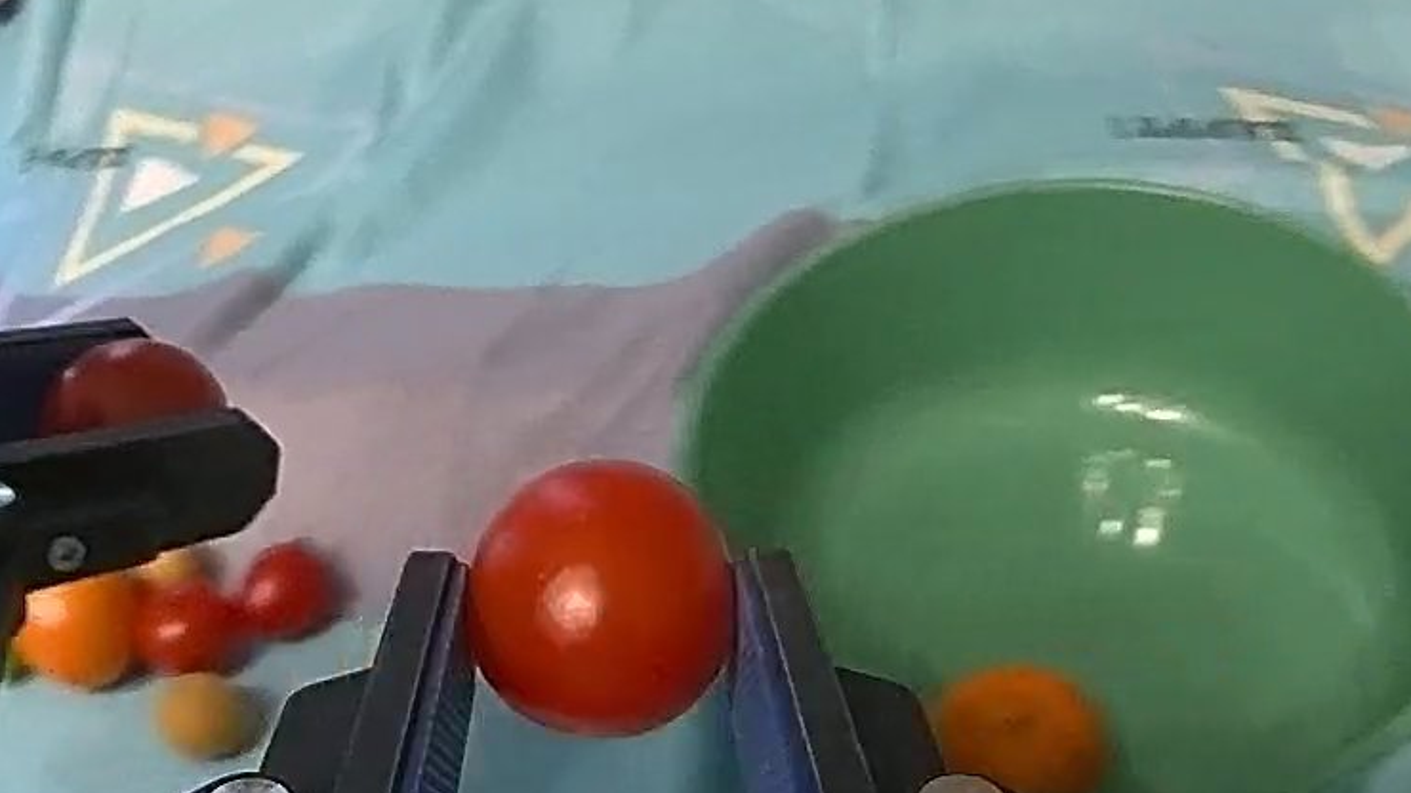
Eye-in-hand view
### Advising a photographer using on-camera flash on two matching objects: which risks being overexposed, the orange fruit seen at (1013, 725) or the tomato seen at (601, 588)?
the tomato

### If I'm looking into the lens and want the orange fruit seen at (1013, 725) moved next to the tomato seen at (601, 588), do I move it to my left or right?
right

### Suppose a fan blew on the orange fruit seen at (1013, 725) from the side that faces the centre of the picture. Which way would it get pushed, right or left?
right

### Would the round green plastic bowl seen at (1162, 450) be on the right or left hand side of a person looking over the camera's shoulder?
right

